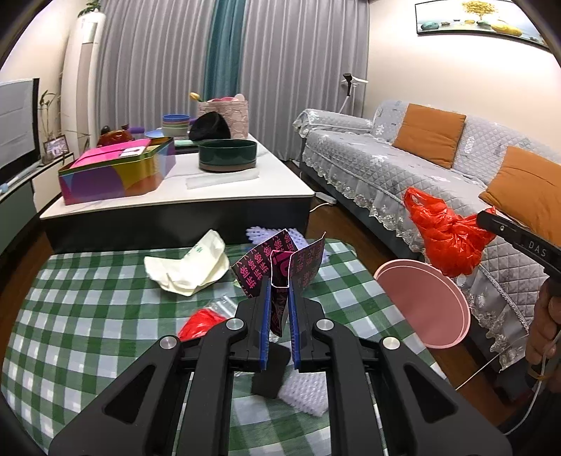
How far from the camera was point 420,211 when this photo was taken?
0.219 metres

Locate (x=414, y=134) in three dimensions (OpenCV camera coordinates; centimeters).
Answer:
(91.6, -64.7, 116.1)

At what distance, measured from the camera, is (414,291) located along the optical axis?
461 mm

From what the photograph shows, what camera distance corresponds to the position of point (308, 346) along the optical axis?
0.220 ft

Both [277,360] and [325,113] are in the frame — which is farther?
[325,113]

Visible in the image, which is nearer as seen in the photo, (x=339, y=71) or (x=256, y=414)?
(x=256, y=414)

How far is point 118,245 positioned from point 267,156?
18.38 inches

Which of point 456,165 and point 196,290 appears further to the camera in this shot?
point 456,165

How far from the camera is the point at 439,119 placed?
98.2 centimetres

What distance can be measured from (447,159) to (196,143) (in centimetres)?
134.2

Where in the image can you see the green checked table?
(80, 316)

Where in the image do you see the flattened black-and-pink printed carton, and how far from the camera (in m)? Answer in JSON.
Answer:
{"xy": [281, 266], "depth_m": 0.136}

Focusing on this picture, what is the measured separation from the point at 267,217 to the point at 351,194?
33.23 inches

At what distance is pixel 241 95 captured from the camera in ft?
2.787

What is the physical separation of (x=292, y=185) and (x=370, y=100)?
2.220 metres

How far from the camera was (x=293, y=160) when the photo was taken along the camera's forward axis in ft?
7.333

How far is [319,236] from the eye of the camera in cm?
102.5

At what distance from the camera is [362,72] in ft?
6.087

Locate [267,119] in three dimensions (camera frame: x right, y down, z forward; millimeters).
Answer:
(-130, -1102, 1974)
